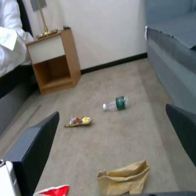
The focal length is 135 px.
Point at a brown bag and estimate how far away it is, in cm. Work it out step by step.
Position in the image: (124, 178)
Edges: (99, 187), (148, 174)
Apparent size = sqrt((148 - 99)^2 + (187 - 174)^2) = 51 px
Actual size: about 17.2 cm
Distance = focal length * actual size / apparent size = 135 * 17.2 / 51 = 45.5 cm
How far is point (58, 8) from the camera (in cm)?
149.9
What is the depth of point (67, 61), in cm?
134.2
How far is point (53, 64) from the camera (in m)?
1.674
